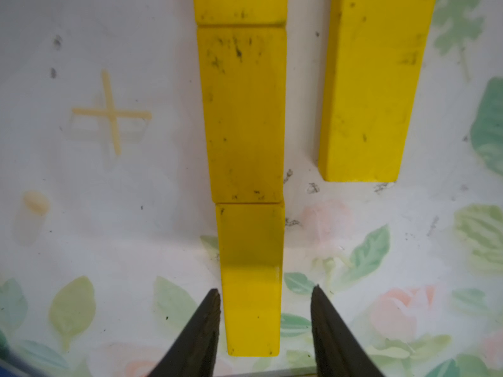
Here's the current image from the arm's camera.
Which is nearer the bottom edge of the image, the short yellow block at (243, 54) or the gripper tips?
the gripper tips

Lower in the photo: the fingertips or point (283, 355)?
point (283, 355)

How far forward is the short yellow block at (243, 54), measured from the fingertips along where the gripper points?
1.9cm

